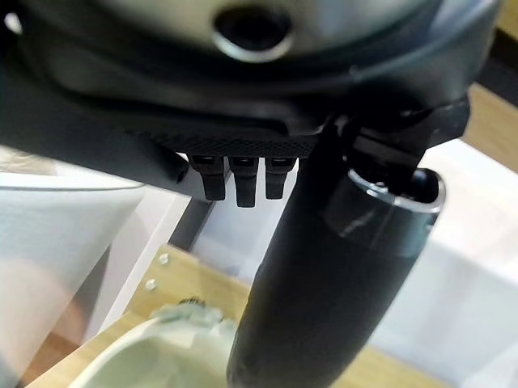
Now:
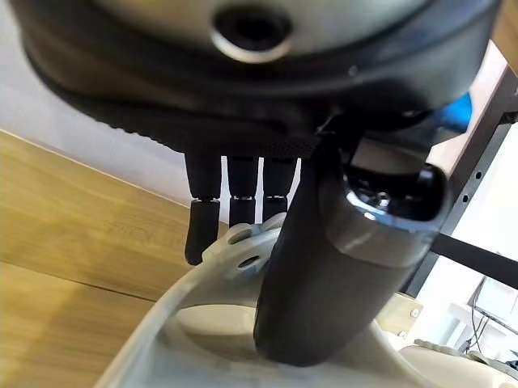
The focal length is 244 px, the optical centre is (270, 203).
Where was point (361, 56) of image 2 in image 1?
on the gripper
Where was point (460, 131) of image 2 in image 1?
on the gripper
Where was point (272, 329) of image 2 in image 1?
on the gripper
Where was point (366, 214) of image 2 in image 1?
moved
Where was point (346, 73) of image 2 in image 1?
on the gripper
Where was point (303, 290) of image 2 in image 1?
on the gripper
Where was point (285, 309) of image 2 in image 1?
on the gripper
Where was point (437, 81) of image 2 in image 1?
on the gripper
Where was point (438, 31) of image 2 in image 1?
on the gripper
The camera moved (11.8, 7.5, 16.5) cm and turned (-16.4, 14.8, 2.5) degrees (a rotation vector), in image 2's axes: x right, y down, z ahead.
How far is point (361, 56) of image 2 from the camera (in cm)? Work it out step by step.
Same point in image 1: it moves with the camera, so can't triangulate
Depth by eye ≈ 4.5 cm
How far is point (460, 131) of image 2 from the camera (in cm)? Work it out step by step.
Same point in image 1: it moves with the camera, so can't triangulate
Depth by eye ≈ 5.8 cm
